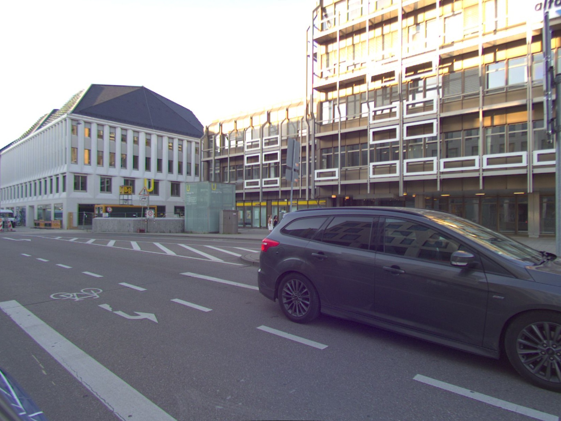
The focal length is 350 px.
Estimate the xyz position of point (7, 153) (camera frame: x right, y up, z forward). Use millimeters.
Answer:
(-49289, 10017, 63696)

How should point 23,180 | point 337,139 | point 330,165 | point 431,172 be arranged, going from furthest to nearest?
point 23,180
point 330,165
point 337,139
point 431,172

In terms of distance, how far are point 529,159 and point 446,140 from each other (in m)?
5.23

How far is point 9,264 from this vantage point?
9895mm

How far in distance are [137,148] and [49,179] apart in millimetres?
11869

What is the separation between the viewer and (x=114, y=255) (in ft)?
38.5

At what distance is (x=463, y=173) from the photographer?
23.2 metres

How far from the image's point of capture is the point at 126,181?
49695 millimetres

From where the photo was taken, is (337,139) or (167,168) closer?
(337,139)

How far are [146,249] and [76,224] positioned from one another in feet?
111

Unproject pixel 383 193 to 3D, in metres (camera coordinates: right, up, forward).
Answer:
(7.89, 1.27, 26.59)

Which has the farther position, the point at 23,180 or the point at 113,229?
the point at 23,180

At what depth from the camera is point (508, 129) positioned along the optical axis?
21.7 metres

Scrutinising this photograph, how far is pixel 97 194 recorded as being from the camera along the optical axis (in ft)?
143

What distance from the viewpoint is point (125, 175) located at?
46067 millimetres

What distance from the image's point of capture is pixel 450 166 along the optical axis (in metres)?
23.7

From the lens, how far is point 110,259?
10.7 m

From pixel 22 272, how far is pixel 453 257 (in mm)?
9493

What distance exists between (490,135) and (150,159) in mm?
41233

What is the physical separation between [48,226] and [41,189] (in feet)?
27.2

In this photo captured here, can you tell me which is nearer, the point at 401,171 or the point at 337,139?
the point at 401,171

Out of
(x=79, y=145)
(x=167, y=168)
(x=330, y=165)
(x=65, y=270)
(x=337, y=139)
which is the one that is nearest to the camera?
(x=65, y=270)

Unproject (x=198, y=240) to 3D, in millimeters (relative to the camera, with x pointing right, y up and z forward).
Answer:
(-4797, -1735, 20721)
